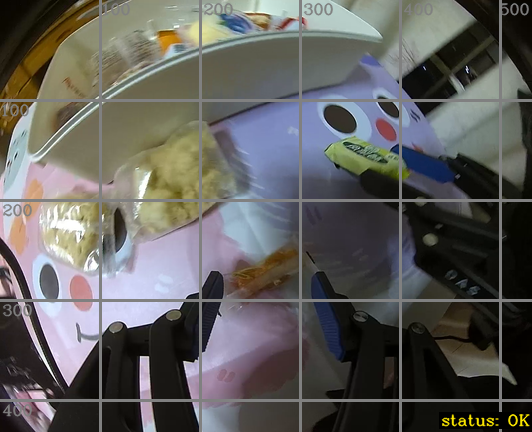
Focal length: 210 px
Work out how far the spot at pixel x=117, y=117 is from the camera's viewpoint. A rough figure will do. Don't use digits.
Eight centimetres.
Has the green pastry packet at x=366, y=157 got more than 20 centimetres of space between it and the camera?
No.
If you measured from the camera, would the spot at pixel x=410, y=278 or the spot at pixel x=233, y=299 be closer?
The spot at pixel x=233, y=299.
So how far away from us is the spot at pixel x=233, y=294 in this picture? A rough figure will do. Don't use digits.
Fourteen centimetres.
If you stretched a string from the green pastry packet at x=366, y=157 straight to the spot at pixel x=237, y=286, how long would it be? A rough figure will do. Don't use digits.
Fourteen centimetres.
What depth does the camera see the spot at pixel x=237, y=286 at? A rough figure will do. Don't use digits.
Fourteen centimetres.
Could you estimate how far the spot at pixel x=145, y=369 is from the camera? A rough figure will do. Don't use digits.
Twelve centimetres.
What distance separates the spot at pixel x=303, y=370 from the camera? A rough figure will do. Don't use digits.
Fourteen centimetres.
